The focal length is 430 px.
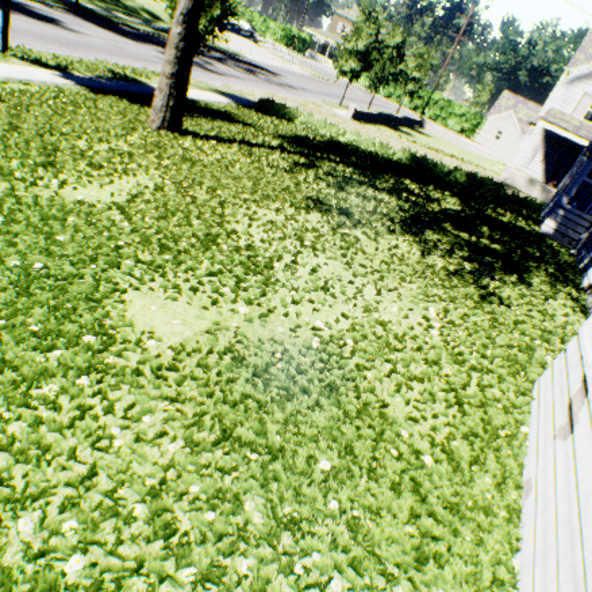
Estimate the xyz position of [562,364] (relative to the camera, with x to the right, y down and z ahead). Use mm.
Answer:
(2888, 730, 4493)

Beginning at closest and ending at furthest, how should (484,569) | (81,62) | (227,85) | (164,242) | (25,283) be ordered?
(484,569) → (25,283) → (164,242) → (81,62) → (227,85)

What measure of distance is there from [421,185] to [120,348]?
1201 cm

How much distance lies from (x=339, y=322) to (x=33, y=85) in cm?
1135

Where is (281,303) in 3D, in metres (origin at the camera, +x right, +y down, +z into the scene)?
(-0.15, 0.08, 5.28)

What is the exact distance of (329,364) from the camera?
14.8ft

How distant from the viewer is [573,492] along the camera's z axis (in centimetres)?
288

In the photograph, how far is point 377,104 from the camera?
1862 inches

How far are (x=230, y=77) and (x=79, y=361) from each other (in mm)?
25256

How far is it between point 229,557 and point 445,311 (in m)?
4.74

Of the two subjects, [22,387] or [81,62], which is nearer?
[22,387]

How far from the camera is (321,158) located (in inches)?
512

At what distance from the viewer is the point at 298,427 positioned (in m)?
3.67

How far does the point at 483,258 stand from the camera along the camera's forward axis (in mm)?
8948

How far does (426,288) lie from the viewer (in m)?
7.00

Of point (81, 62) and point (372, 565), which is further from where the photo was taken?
point (81, 62)

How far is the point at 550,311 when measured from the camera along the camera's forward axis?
7.48 m

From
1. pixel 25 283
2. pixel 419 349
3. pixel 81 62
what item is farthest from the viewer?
pixel 81 62

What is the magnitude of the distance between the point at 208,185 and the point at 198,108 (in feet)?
29.7

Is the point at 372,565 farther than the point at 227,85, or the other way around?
the point at 227,85

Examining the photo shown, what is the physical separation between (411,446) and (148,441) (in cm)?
219

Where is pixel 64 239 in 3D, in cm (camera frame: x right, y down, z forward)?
(-265, -66, 519)

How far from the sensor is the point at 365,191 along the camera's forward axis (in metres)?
11.2
